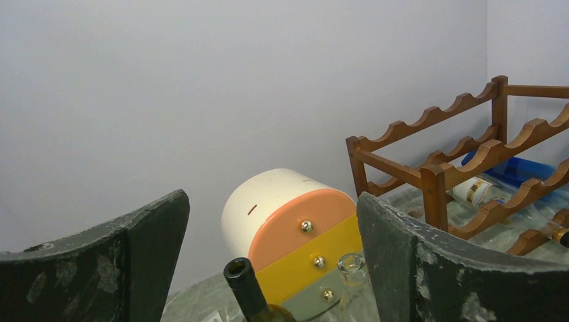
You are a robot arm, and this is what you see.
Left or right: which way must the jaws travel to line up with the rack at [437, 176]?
right

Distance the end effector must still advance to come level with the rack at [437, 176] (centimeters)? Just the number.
15.3

